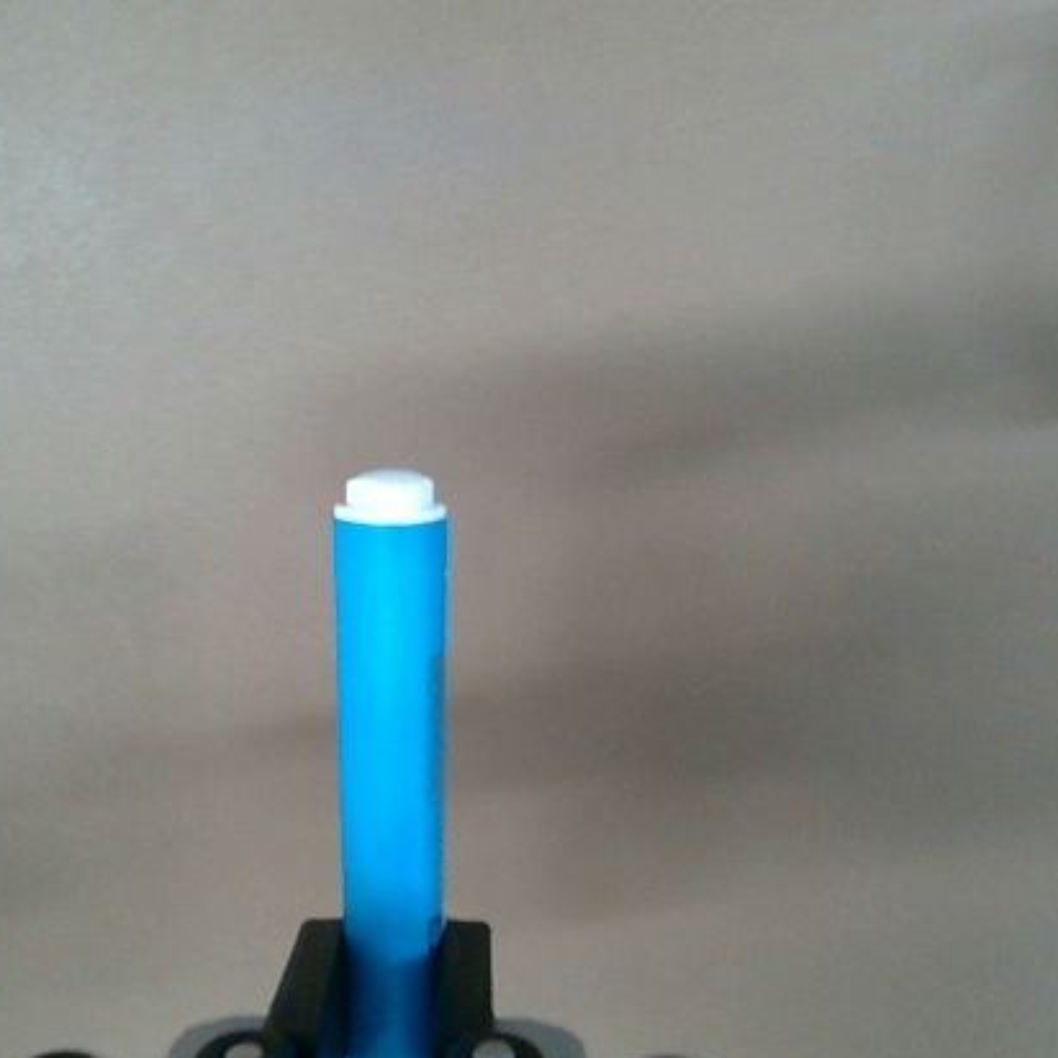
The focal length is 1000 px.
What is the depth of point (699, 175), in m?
0.230
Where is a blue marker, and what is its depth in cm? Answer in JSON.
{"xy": [389, 525], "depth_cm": 12.6}
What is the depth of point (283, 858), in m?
0.284
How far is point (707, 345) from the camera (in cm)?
24.2
